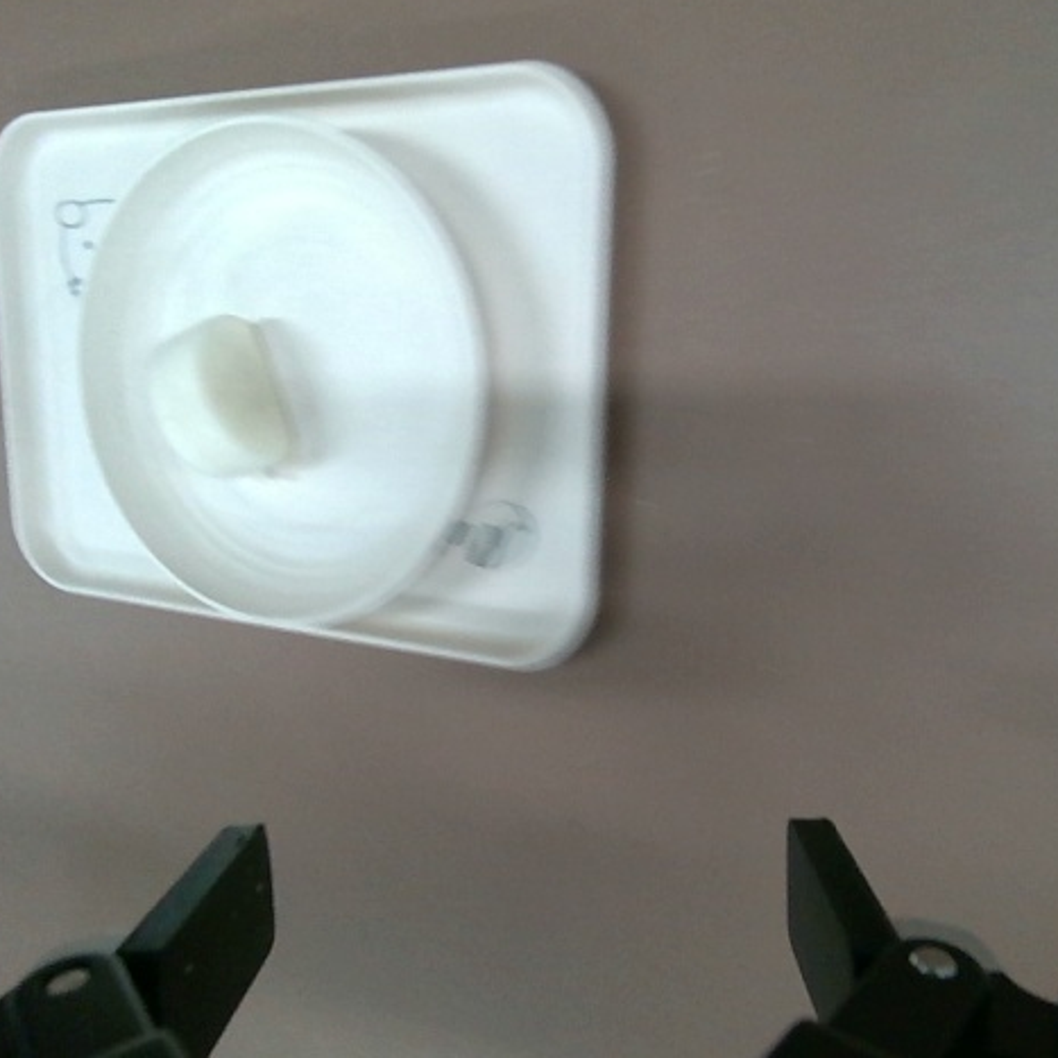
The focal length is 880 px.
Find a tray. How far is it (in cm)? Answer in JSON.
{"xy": [549, 266], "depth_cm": 31.9}
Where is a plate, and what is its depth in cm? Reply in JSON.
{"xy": [379, 311], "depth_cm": 34.6}
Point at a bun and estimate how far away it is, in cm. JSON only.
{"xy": [220, 390], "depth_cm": 33.9}
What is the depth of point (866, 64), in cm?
27.8
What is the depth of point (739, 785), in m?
0.328
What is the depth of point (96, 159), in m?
0.395
